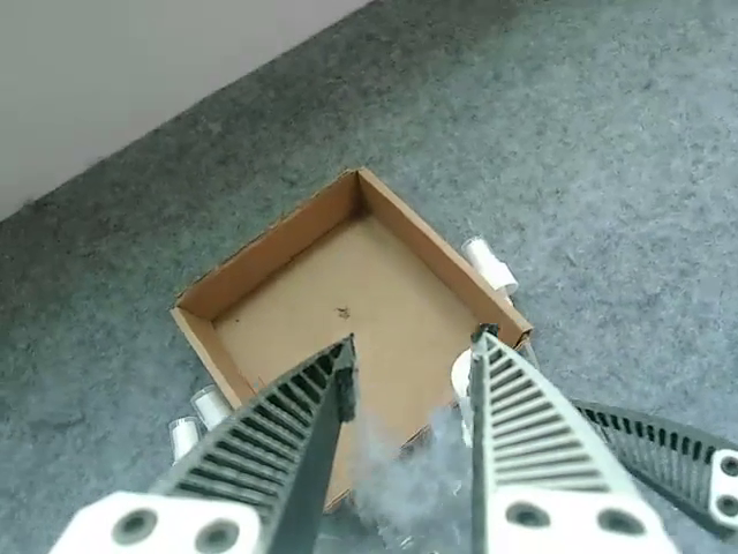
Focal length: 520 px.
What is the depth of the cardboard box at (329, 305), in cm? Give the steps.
Physical span ≈ 15.2 cm
Edge pixels: (265, 233), (427, 417)
Apparent span = √((427 - 265)² + (417 - 233)²) = 245 px
Distance from the camera = focal length × physical span / apparent span = 520 × 15.2 / 245 = 32.3 cm
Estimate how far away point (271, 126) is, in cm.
41.9
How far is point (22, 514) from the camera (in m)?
0.323
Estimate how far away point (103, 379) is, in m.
0.351
